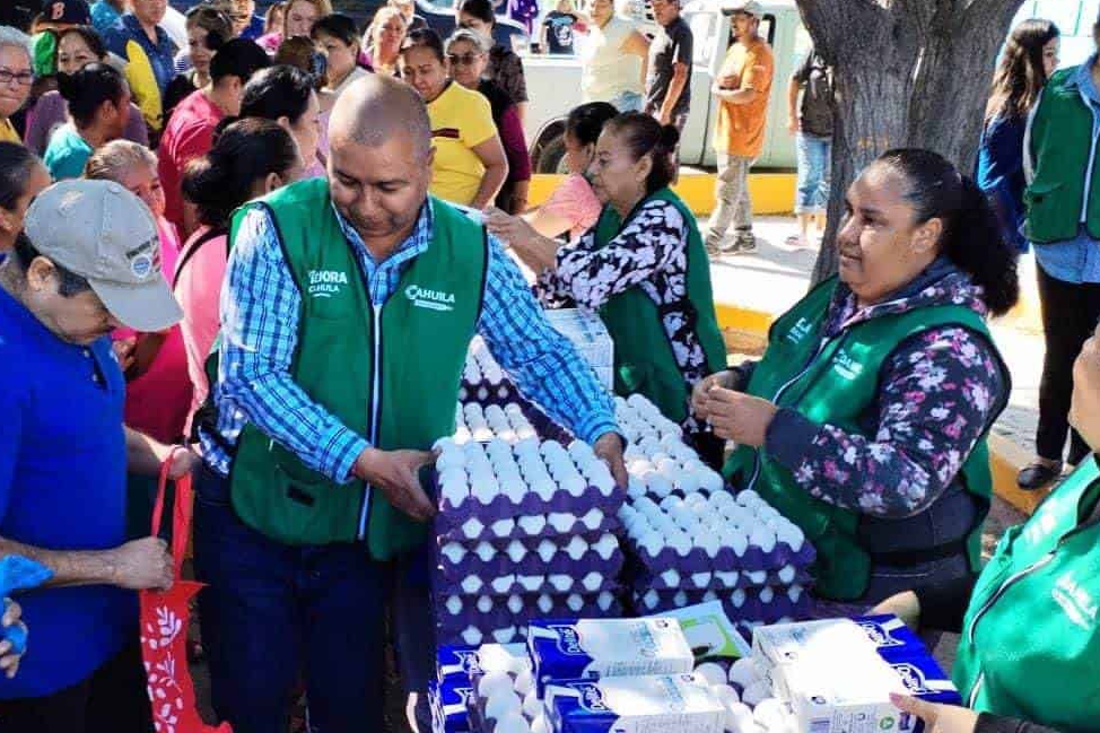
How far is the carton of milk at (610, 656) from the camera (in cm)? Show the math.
Edge pixels: (530, 659), (688, 642)
True span ≈ 29.0 cm
Apparent span = √((688 - 530)² + (659 - 642)²) = 159 px
Focal length ≈ 1250 px
Depth = focal length × true span / apparent span = 1250 × 29.0 / 159 = 228.0 cm
